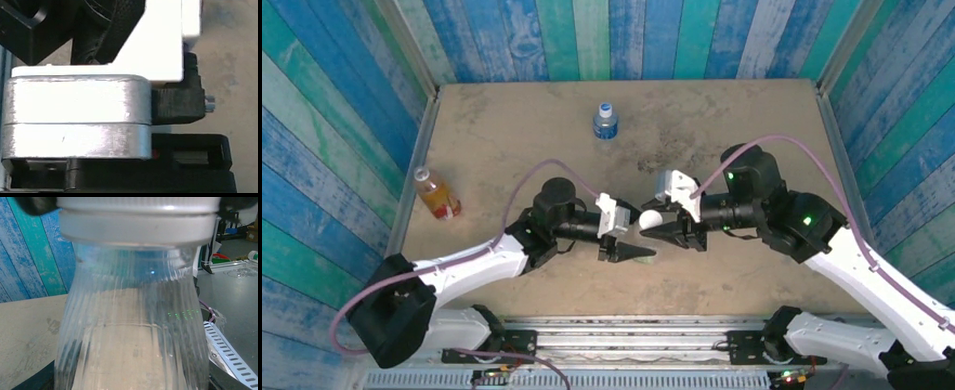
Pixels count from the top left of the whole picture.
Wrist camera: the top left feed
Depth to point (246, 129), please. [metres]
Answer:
0.527
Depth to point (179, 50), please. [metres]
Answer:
0.113
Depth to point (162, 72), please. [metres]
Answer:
0.111
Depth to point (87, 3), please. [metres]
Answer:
0.188
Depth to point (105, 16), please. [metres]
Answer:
0.184
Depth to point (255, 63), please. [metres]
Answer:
0.620
